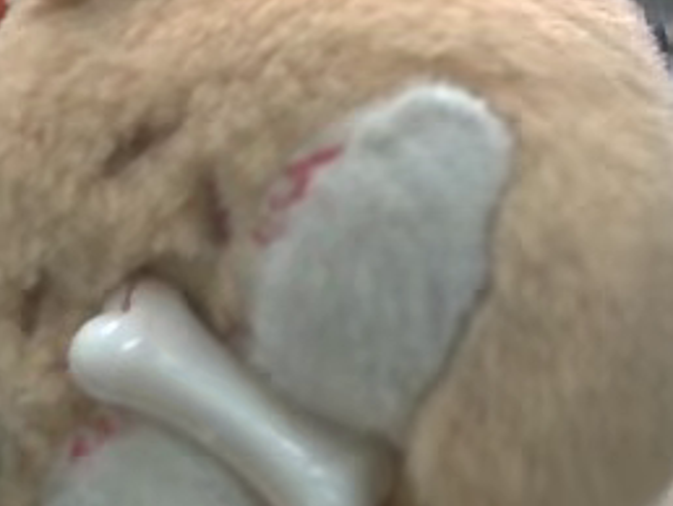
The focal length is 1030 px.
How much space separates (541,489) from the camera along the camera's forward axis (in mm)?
74

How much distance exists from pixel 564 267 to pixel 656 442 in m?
0.015

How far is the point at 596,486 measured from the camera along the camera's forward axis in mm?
75

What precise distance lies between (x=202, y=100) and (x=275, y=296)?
0.016 m

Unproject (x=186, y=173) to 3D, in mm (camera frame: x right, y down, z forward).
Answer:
(-12, -6, 79)

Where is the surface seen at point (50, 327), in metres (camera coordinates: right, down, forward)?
(-0.024, 0.006, 0.084)

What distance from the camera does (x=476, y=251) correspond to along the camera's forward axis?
73 millimetres

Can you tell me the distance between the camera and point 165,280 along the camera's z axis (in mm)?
82

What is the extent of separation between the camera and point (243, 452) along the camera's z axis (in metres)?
0.078

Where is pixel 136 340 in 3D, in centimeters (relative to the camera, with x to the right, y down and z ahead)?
(-1.6, 0.7, 8.0)

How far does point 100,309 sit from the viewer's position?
0.083 m

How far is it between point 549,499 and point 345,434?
0.049 feet

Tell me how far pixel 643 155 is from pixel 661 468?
23 millimetres

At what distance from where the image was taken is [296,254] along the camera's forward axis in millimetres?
75

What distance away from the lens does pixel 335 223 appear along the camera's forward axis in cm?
7.4

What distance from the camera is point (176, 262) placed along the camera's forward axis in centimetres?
8.1

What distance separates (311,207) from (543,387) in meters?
0.020
